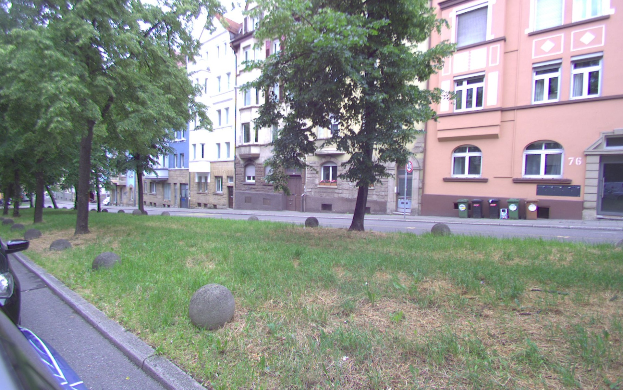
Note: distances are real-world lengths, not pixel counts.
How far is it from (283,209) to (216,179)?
1024cm

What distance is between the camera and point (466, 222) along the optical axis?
14.2 m

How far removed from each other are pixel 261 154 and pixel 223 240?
20078mm

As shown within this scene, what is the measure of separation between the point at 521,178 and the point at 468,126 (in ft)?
11.2

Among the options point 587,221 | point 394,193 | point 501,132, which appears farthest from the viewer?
point 394,193

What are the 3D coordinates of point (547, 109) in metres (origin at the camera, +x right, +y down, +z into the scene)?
(10.61, -3.60, 14.24)

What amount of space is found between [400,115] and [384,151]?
0.87 meters

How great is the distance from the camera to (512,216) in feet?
47.9

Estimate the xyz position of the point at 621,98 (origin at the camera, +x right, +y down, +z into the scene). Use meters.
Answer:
(12.33, -3.62, 12.69)

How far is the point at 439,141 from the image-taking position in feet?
56.9

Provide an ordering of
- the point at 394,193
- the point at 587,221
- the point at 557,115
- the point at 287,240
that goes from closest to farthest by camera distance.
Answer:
the point at 287,240, the point at 587,221, the point at 557,115, the point at 394,193

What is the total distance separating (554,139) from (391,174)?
10.8 metres

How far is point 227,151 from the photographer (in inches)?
1247

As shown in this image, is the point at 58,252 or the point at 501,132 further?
the point at 501,132

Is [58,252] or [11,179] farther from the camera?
[11,179]

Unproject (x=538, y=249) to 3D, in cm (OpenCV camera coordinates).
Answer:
(421, 98, 589)

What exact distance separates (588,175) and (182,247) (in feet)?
51.6

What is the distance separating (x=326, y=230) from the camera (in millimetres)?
9303

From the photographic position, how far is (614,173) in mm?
13056

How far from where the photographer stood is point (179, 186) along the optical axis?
3762 cm

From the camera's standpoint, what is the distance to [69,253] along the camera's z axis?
7748 mm

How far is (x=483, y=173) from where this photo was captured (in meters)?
16.0

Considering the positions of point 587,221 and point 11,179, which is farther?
point 11,179
